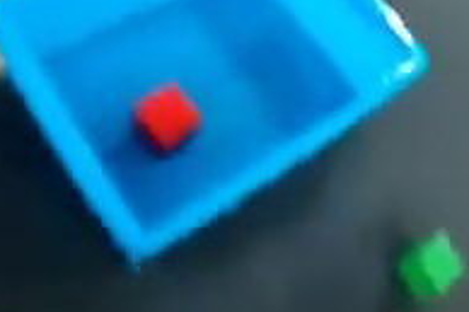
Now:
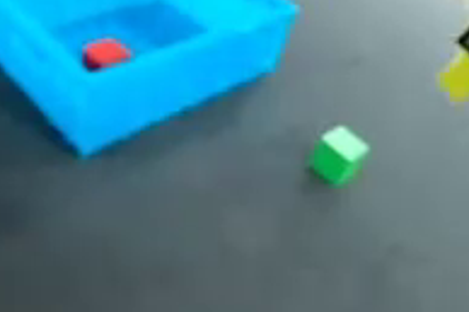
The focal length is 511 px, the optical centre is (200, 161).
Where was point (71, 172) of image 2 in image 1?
[121, 291]
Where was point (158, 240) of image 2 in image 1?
out of view
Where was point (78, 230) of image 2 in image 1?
out of view
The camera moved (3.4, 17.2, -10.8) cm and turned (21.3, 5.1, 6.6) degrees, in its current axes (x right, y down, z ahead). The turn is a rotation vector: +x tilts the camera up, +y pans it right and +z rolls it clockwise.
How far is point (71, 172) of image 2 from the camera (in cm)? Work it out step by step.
Same point in image 1: (121, 291)
Lens distortion: too large to triangulate
Depth ≈ 34.3 cm
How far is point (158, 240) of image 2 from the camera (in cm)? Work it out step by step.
Same point in image 1: out of view, so can't triangulate
Depth ≈ 31.9 cm
